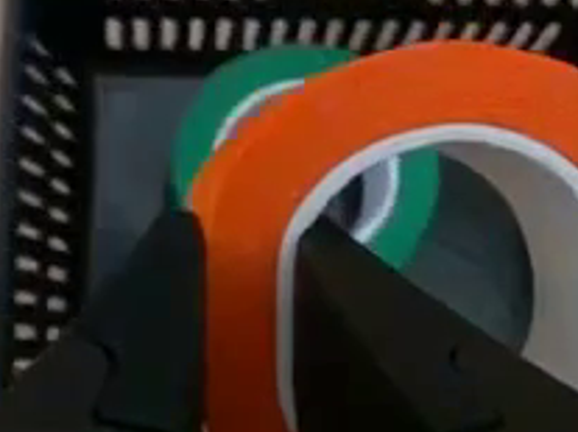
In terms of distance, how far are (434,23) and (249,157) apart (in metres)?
0.128

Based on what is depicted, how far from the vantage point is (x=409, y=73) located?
10.3 cm

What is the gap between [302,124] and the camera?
10.1 cm

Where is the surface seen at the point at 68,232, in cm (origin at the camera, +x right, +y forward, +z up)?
(-5.2, 21.0, -0.4)

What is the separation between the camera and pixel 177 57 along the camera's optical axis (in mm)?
228

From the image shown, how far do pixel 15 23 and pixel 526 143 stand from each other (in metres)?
0.107

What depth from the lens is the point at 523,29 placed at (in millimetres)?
220

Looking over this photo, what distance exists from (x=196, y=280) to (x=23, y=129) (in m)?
0.103

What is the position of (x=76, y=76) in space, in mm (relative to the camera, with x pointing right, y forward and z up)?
(-54, 222, 35)

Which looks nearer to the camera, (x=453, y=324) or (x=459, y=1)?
(x=453, y=324)

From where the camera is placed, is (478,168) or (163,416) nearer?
(163,416)

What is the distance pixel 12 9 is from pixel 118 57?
0.055 metres

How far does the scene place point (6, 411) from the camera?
0.062m

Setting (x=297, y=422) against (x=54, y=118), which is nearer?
(x=297, y=422)

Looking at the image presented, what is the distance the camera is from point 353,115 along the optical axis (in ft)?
0.334

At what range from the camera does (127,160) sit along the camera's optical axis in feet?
0.749

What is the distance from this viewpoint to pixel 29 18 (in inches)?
7.08
